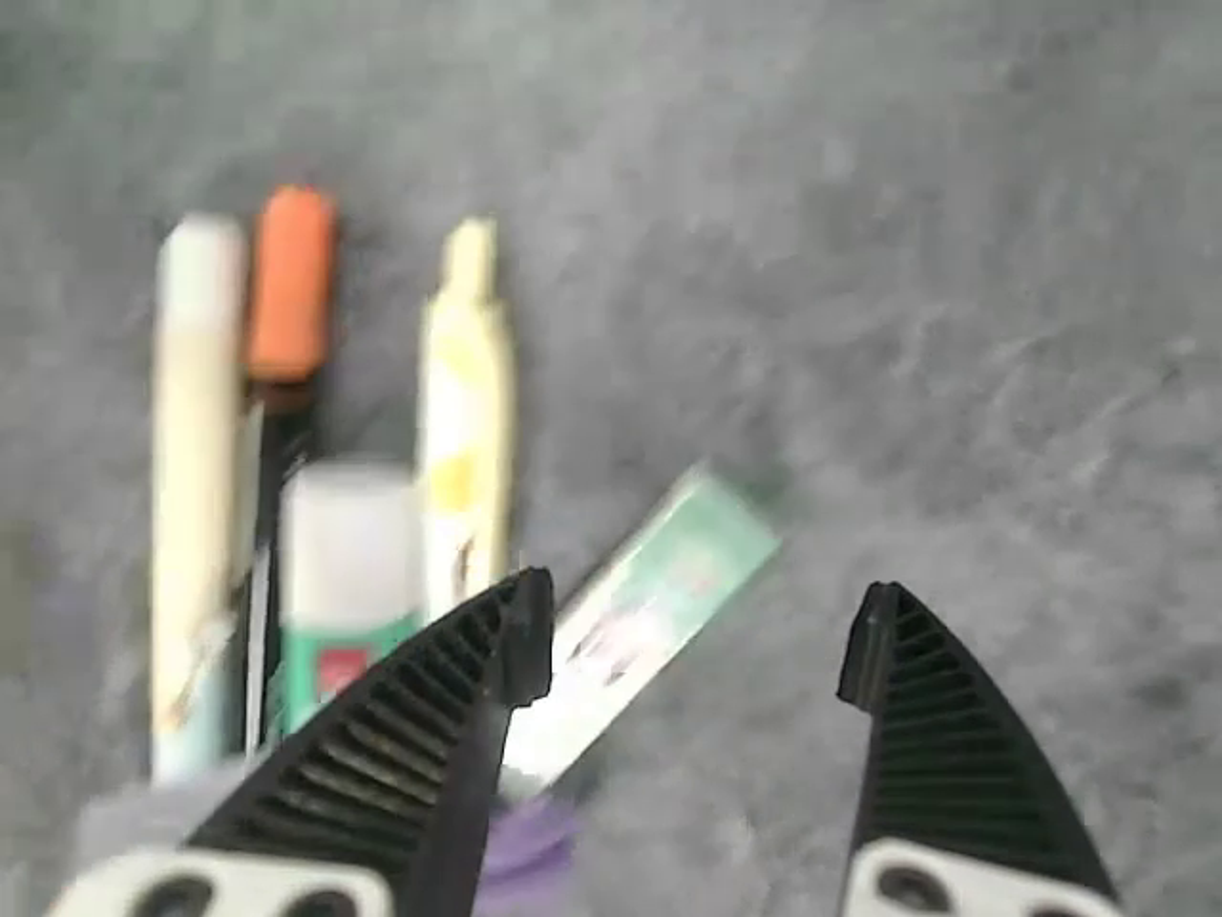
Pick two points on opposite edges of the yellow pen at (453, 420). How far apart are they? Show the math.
True size ≈ 1.5 cm
Opposite edges: (417, 420), (516, 420)
Size in the image = 516 - 417 = 99 px
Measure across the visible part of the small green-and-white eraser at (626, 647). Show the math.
True size ≈ 1.8 cm
Opposite edges: (573, 598), (656, 675)
Size in the image = sqrt((656 - 573)^2 + (675 - 598)^2) = 113 px
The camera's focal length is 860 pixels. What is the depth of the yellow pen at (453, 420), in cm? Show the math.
Depth = focal length * true size / size in the image = 860 * 1.5 / 99 = 13.0 cm
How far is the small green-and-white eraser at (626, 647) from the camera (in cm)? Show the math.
Depth = focal length * true size / size in the image = 860 * 1.8 / 113 = 13.7 cm
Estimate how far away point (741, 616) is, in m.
0.15
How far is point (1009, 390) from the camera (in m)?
0.14
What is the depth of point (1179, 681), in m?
0.15
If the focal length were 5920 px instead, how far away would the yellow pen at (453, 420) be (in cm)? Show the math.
Depth = focal length * true size / size in the image = 5920 * 1.5 / 99 = 89.7 cm
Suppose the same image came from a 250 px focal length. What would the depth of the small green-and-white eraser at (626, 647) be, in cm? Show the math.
Depth = focal length * true size / size in the image = 250 * 1.8 / 113 = 4.0 cm
